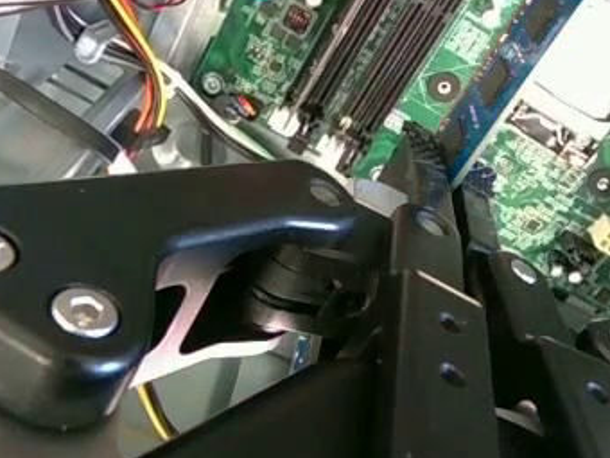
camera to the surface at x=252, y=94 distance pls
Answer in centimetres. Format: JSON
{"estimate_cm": 26.7}
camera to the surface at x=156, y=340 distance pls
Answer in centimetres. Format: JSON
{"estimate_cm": 9.5}
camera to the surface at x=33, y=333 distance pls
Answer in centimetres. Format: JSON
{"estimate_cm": 7.0}
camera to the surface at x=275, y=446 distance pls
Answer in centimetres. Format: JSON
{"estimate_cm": 7.2}
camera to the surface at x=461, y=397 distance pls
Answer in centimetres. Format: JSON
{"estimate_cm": 7.9}
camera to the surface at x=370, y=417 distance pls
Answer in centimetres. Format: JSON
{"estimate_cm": 7.9}
